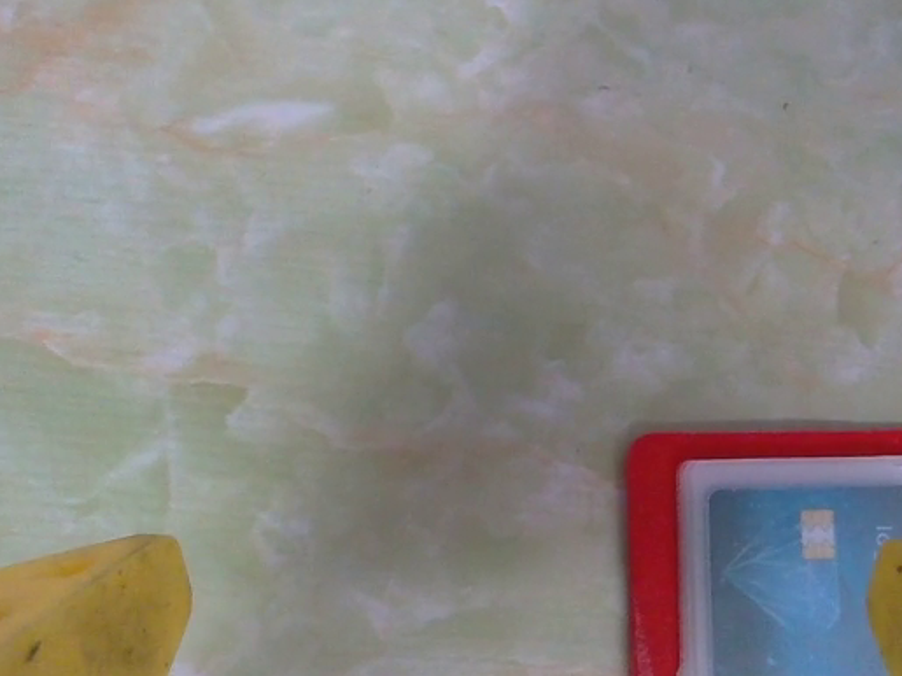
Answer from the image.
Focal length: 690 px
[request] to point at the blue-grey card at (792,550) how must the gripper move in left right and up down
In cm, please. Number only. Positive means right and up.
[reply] (+6.0, -5.0)
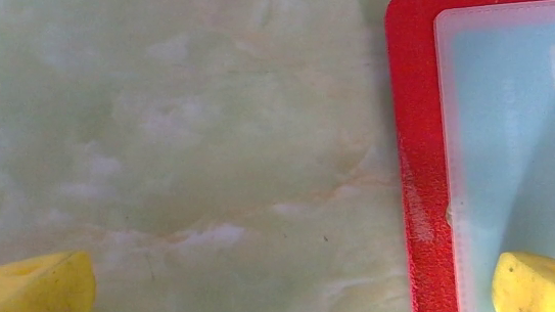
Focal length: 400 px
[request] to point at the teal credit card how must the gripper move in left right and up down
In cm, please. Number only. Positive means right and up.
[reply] (+5.6, +3.7)
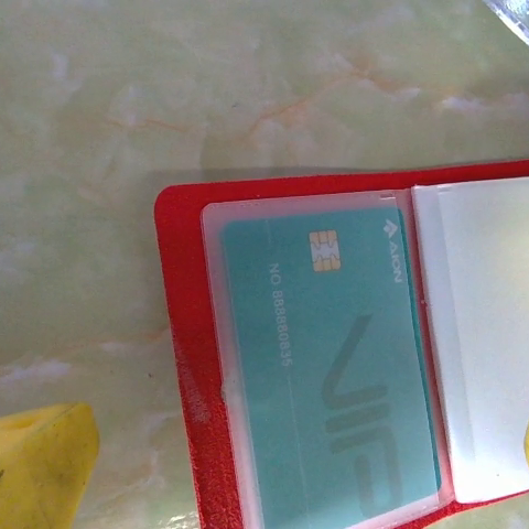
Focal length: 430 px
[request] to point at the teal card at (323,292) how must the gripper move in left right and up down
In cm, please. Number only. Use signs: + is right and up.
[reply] (+0.3, +0.7)
